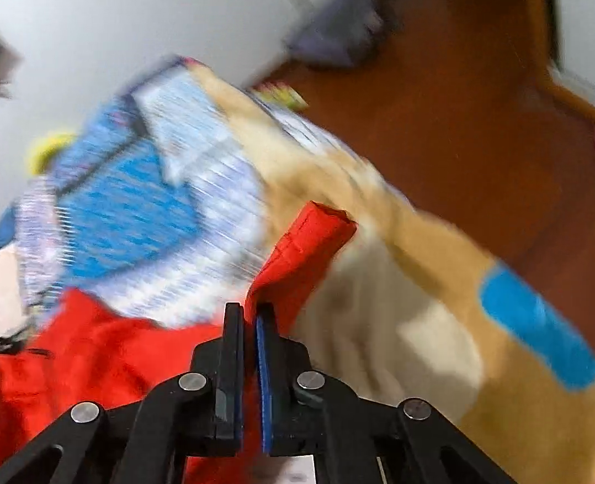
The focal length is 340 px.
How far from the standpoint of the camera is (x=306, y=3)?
4.053 ft

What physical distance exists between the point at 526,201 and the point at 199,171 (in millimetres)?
752

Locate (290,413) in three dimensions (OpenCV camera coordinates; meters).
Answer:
(0.000, 0.039, 0.070)

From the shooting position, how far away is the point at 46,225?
0.504m

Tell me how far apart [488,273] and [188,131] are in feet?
1.489

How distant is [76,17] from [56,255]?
38.44 inches

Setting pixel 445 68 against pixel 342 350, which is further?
pixel 445 68

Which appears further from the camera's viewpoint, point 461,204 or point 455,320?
point 461,204

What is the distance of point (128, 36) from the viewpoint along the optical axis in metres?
0.984

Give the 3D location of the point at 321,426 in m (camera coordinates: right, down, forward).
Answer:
(0.006, 0.040, 0.066)

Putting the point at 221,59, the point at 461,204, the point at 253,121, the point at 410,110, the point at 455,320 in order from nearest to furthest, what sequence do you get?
1. the point at 455,320
2. the point at 253,121
3. the point at 461,204
4. the point at 410,110
5. the point at 221,59

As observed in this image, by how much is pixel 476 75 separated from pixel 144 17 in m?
1.202

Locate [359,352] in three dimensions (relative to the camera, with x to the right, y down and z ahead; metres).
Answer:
(0.037, 0.063, 0.188)

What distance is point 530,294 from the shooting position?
18.9 cm

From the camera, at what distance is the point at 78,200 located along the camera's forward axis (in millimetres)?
497

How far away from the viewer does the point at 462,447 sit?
56mm

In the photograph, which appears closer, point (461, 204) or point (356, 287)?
point (356, 287)

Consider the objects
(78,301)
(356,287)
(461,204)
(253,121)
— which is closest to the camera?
(356,287)

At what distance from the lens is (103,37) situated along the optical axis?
3.066 feet

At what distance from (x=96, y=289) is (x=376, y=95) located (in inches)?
41.35

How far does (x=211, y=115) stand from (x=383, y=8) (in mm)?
1329

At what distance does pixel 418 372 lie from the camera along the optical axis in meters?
0.172

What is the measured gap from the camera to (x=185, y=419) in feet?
0.215
